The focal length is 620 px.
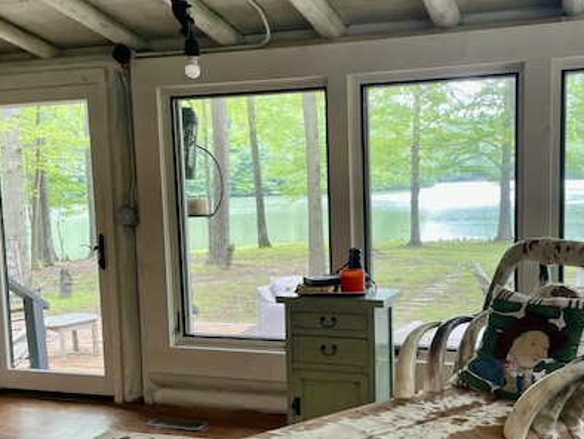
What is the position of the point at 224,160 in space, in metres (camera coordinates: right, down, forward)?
(-0.38, -0.34, 3.69)

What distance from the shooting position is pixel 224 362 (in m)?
3.59

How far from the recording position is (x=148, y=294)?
12.3 ft

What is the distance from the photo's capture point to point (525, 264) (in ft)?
9.73

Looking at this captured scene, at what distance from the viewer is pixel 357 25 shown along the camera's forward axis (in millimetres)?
3328

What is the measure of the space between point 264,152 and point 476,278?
138cm

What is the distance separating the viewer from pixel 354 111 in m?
3.30

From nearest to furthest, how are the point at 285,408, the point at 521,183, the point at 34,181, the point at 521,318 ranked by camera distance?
the point at 521,318
the point at 521,183
the point at 285,408
the point at 34,181

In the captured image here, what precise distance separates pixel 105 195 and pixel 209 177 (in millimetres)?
636

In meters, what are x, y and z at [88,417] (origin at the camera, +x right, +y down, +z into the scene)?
(-1.15, 1.13, 3.61)

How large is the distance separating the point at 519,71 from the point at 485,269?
999mm

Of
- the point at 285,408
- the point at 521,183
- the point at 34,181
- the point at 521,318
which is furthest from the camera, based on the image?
the point at 34,181

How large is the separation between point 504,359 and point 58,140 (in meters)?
3.11

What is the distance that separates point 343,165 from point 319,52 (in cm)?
60

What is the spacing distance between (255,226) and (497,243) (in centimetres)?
137

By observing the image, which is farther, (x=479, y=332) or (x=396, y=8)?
(x=396, y=8)

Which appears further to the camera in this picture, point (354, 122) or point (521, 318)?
point (354, 122)

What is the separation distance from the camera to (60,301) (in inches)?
162

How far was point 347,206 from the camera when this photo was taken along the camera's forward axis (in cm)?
331

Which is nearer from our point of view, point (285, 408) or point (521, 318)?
point (521, 318)

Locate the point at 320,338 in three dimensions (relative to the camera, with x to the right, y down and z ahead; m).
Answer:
(0.13, 0.52, 2.64)

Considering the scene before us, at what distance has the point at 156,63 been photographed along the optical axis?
3661mm

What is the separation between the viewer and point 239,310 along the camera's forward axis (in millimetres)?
3687
